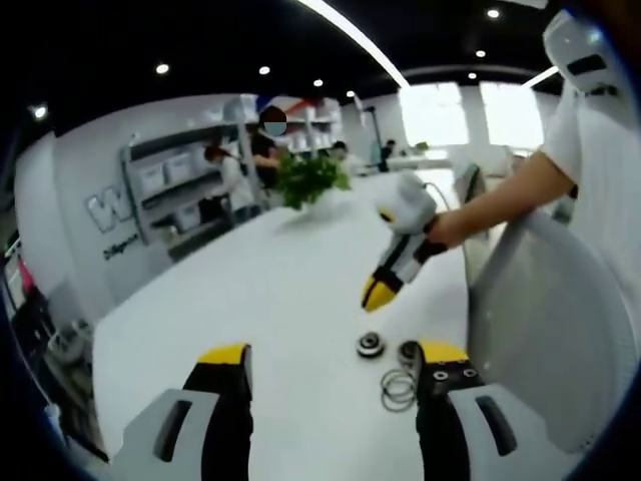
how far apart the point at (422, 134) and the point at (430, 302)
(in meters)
5.143
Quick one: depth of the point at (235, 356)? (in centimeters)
8.9
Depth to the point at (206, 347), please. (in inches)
14.2
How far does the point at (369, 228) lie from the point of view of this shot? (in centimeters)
72.9
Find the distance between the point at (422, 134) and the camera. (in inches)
165.2
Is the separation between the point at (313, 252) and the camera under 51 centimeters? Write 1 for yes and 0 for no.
0
